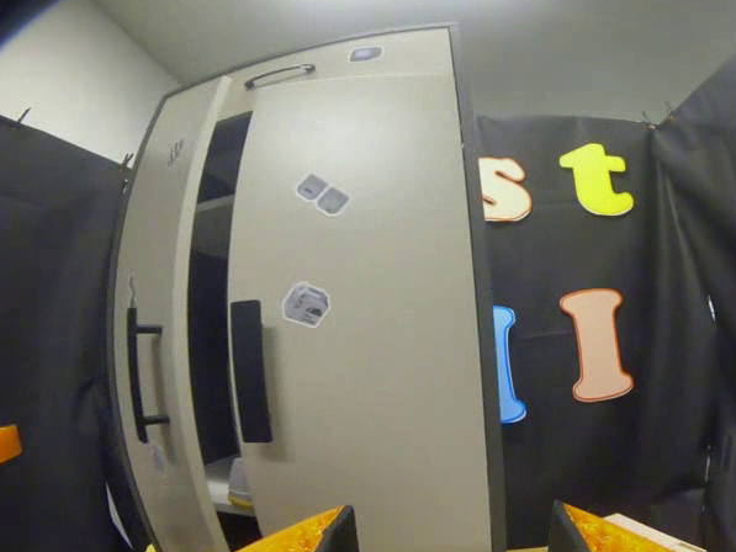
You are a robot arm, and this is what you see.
The point at [386, 417] sits 34.7 cm from the camera.
Between the point at [481, 123] and the point at [342, 351], the one closer to the camera is the point at [342, 351].
The photo places the point at [207, 284] at a depth of 74.5 cm.
Looking through the camera, the point at [286, 287] is about 37.4 cm away.
